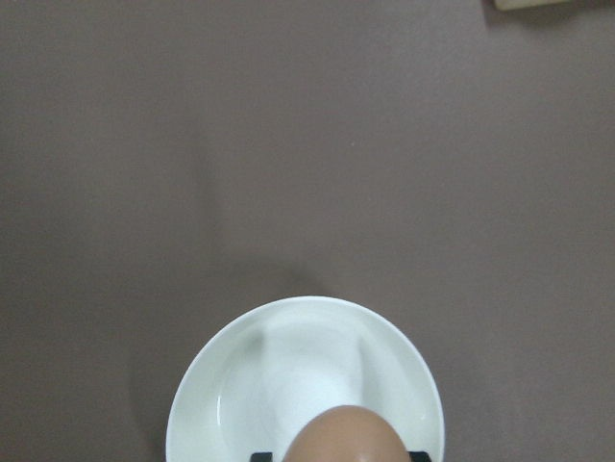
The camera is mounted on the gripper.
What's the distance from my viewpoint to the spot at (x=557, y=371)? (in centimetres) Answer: Its depth is about 24.4 centimetres.
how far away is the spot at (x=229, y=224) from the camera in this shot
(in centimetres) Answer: 23.3 centimetres, roughly.
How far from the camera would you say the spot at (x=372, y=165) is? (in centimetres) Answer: About 24.2 centimetres from the camera.
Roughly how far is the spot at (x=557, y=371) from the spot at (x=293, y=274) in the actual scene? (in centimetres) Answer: Just about 15.4 centimetres.
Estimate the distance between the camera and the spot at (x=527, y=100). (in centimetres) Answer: Roughly 25.2 centimetres from the viewpoint.
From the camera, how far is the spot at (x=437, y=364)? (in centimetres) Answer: It's roughly 23.8 centimetres from the lens.
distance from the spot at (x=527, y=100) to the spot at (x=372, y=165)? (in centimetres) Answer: That's roughly 9.7 centimetres.
